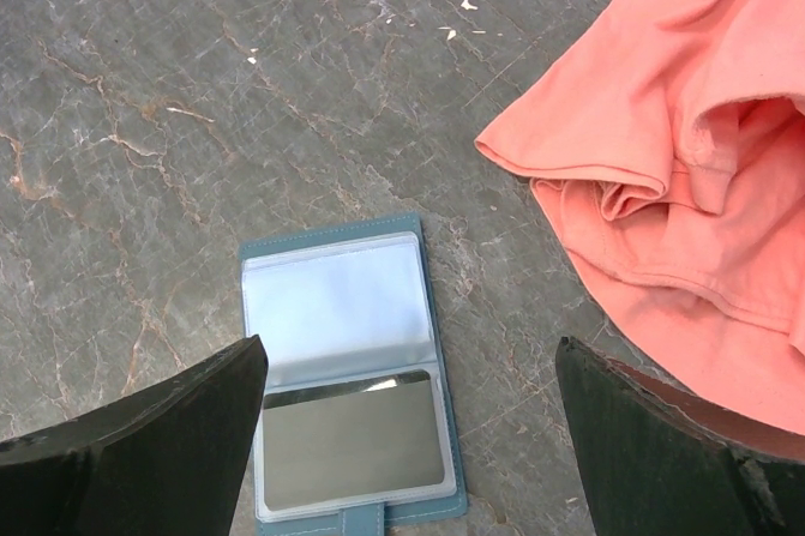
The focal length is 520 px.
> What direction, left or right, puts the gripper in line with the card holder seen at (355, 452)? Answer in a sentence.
Relative to my fingers, the card holder seen at (355, 452) is on my left.
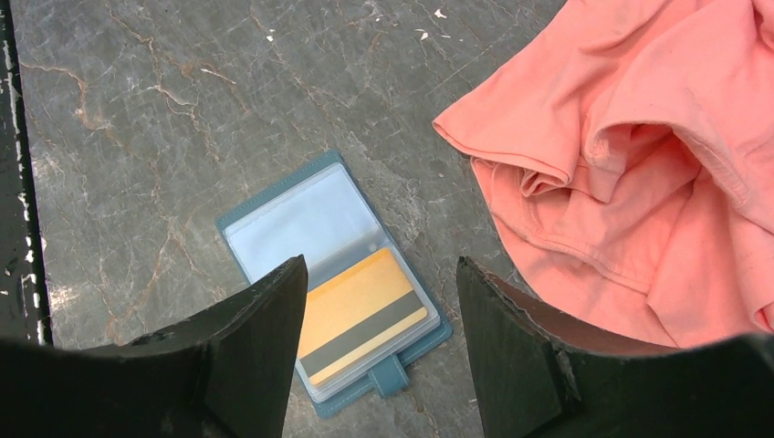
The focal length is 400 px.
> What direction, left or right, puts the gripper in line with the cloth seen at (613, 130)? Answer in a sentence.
Relative to my fingers, the cloth seen at (613, 130) is on my right.
